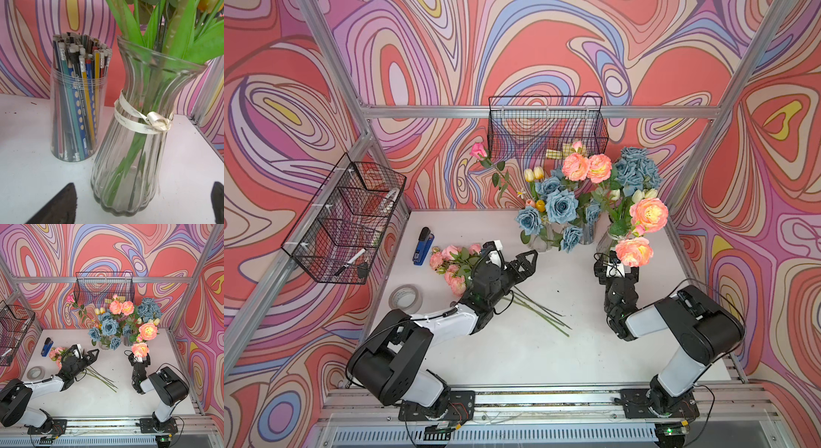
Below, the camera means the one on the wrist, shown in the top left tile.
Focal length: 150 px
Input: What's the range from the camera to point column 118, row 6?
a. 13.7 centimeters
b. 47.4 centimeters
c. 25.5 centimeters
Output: a
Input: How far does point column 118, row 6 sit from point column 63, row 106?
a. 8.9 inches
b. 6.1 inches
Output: b
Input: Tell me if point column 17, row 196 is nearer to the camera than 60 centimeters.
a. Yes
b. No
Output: a
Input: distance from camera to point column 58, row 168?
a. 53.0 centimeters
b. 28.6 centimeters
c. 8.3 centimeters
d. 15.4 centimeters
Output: b
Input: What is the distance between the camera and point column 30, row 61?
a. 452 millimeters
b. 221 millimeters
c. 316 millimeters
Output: a
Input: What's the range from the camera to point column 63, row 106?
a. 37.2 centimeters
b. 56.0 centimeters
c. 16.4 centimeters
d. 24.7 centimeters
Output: d
